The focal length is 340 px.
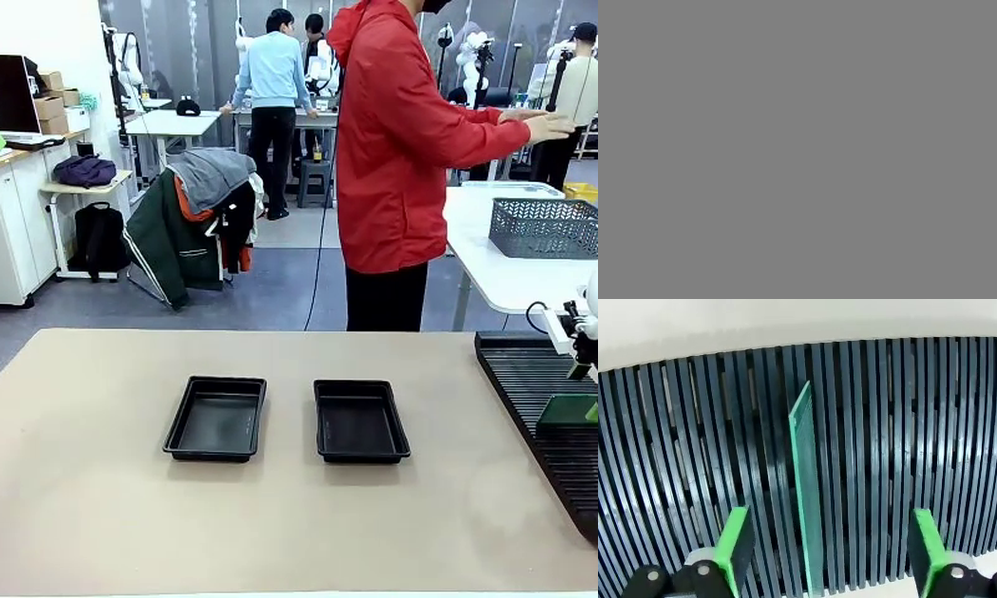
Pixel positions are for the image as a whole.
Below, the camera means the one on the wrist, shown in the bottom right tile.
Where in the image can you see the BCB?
(804, 476)

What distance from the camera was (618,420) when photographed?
17.8cm

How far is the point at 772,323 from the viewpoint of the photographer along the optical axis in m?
0.19

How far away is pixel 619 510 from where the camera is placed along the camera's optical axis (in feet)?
0.64

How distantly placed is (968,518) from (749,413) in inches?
7.07

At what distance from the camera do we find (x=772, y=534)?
221mm

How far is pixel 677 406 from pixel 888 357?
0.404ft

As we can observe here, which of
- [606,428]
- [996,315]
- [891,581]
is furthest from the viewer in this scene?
[891,581]

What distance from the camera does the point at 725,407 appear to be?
187 mm

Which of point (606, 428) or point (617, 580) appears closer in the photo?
point (606, 428)

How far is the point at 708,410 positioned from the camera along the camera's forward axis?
182 millimetres

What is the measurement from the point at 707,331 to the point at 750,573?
16.1 cm

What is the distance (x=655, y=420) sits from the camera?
18.0cm

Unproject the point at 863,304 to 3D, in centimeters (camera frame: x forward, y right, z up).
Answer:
(19.5, 4.0, 8.9)

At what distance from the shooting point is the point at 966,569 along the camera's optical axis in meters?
0.10

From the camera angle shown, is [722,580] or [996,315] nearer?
[722,580]

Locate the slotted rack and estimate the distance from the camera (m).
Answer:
[958,437], 0.210 m

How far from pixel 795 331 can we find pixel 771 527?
124 millimetres

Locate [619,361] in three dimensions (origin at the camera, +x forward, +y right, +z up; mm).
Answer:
(187, -112, 52)
